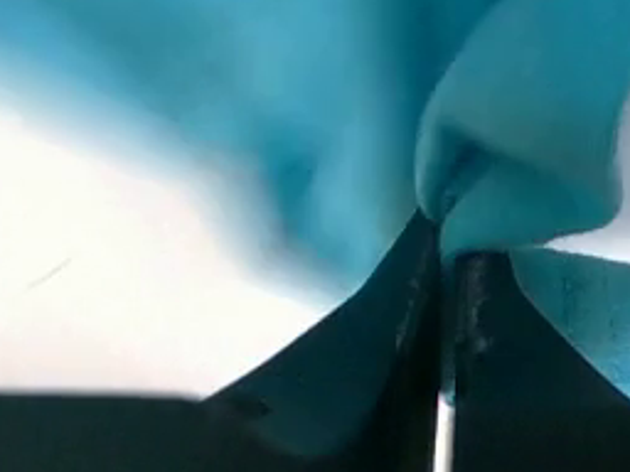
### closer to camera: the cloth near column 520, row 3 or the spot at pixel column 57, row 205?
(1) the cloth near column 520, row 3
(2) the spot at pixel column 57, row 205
(1) the cloth near column 520, row 3

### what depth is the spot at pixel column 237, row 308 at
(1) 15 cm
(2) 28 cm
(2) 28 cm

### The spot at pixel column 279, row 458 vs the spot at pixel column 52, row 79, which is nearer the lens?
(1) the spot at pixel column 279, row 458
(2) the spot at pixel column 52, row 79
(1) the spot at pixel column 279, row 458

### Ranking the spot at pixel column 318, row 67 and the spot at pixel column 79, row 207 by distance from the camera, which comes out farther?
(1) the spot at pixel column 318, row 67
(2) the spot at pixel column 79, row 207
(2) the spot at pixel column 79, row 207

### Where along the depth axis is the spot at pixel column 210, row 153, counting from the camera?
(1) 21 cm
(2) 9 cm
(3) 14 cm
(1) 21 cm

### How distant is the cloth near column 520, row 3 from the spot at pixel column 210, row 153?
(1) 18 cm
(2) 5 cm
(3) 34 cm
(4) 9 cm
(4) 9 cm

